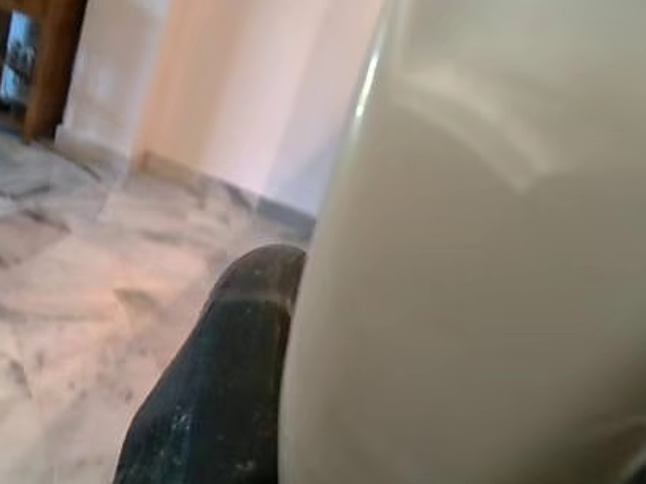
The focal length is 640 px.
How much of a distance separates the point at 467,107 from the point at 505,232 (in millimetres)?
12

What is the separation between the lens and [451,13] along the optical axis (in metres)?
0.06

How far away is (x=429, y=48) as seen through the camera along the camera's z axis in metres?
0.06

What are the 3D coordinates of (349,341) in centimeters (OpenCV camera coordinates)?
(0.3, 1.1, 6.7)

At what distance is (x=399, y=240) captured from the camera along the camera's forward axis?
2.51 inches

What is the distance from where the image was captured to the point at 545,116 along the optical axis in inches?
2.28

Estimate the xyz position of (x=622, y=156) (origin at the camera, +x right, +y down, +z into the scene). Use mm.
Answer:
(25, -7, 57)

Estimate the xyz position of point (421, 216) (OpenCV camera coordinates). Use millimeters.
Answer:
(9, -2, 63)

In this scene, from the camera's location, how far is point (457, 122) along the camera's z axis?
0.06 meters

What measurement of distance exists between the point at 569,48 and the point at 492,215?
0.01 metres

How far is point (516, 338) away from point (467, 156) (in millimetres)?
18

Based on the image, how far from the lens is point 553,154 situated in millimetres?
58

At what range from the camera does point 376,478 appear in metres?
0.07

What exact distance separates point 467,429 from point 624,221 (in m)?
0.02

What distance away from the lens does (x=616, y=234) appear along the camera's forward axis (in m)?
0.06

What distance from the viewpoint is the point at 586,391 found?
61 millimetres
